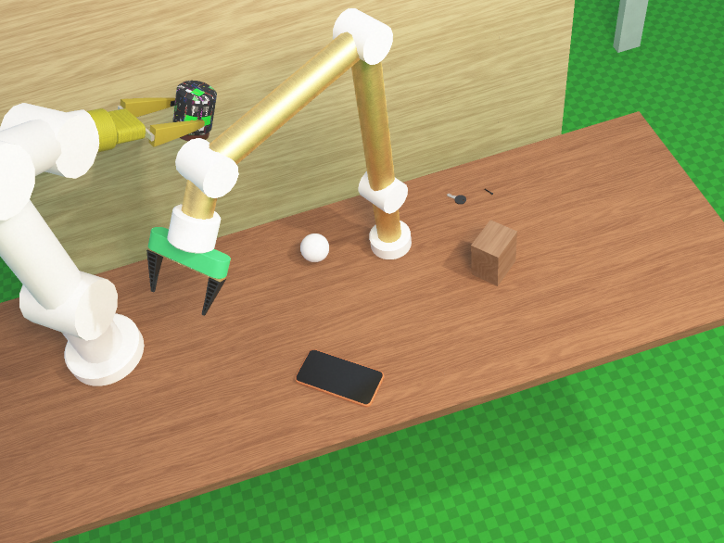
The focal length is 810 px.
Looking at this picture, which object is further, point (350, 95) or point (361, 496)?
point (361, 496)

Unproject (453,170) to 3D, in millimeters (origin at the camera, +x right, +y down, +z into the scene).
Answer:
(194, -212, 1701)

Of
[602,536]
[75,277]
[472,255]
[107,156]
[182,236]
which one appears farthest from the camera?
[602,536]

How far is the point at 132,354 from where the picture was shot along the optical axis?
4.863 feet

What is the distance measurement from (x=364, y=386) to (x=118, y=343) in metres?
0.463

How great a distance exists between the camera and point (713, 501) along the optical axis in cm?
215.5

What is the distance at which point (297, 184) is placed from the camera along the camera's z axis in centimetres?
211.9

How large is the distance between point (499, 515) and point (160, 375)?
3.732 feet

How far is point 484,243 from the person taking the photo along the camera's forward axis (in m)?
1.464

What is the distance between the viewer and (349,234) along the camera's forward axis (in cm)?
163.2

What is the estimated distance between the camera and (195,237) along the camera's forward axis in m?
1.160

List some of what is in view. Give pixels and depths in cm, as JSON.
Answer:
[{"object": "block", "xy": [493, 252], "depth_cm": 144.9}, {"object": "ball", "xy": [314, 247], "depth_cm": 155.7}, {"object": "phone", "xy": [339, 377], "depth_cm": 142.8}, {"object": "jar", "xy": [195, 107], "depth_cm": 154.1}]

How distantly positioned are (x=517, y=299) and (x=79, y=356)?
0.817 metres

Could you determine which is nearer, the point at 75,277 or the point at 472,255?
the point at 75,277

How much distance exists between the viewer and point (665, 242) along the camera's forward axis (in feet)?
5.006

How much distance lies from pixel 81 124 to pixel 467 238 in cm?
74.2

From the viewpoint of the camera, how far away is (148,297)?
1.598 metres

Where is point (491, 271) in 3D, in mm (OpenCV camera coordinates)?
(239, 1, 1488)
